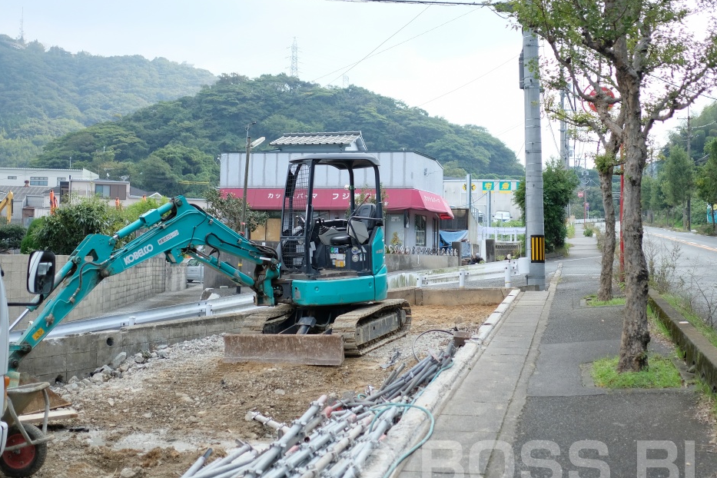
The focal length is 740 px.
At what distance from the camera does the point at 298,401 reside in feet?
29.5

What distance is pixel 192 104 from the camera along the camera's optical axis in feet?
246

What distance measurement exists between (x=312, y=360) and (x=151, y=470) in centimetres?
484

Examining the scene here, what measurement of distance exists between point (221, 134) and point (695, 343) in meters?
64.2

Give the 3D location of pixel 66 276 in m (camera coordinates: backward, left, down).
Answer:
(-8.53, 3.30, 0.42)

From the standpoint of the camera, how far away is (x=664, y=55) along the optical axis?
447 inches

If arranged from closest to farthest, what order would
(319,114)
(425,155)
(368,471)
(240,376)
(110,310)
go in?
(368,471), (240,376), (110,310), (425,155), (319,114)

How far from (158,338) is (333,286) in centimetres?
371

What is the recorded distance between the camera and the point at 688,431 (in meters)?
5.80

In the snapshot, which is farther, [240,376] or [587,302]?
[587,302]

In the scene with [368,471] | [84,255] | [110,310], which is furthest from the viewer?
[110,310]

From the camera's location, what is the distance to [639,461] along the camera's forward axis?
5.20 metres

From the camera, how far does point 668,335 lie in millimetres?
9991

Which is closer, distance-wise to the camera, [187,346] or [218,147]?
[187,346]

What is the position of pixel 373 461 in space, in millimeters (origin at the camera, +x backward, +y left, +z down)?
(-5350, -112, 1588)

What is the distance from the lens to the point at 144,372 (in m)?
11.3

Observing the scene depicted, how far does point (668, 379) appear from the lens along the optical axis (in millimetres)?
7357

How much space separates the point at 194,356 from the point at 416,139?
59.7 metres

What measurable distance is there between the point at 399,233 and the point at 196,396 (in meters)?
35.5

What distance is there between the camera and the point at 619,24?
304 inches

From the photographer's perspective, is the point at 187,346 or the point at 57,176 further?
the point at 57,176

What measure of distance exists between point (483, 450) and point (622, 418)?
145 centimetres

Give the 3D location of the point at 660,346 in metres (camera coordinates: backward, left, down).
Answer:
(-9.40, -3.87, 1.37)
